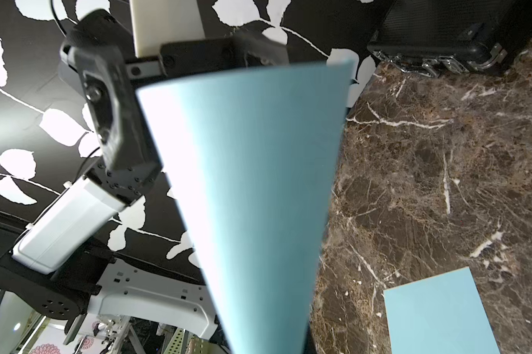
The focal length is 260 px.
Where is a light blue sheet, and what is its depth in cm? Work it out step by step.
Position in the image: (440, 334)
Opposite edges: (391, 345), (487, 318)
Size in pixels = sqrt((487 - 391)**2 + (345 - 318)**2) = 100 px
True size ~ 11.4 cm
Distance = focal length * true size / size in pixels = 260 * 11.4 / 100 = 29.6 cm
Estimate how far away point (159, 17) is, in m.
0.162
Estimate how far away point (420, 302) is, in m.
0.310
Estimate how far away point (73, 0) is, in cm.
53.9
